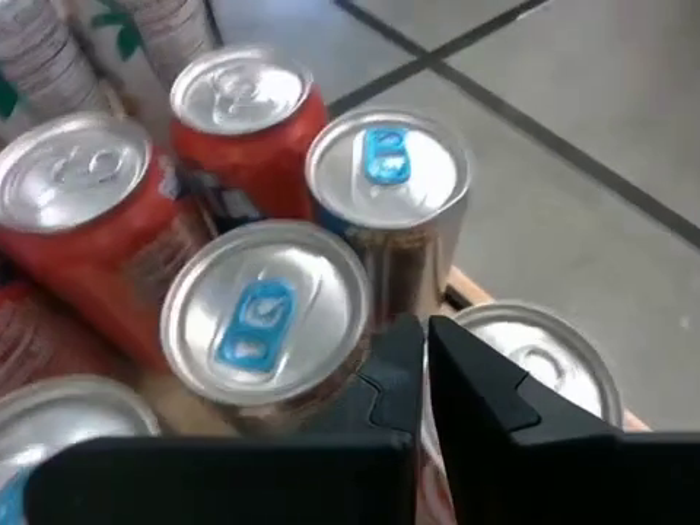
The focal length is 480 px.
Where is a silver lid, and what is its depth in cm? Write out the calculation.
Pixel: (269, 296)
Opposite edges: (169, 361), (361, 265)
Span in pixels = √((361 - 169)² + (361 - 265)²) = 215 px
Real span ≈ 5.3 cm
Distance from the camera = focal length × real span / span in pixels = 480 × 5.3 / 215 = 11.8 cm
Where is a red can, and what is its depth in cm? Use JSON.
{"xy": [247, 101], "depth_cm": 18.3}
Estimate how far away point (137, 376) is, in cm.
24.4
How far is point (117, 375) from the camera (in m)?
0.230
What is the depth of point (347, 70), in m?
1.847
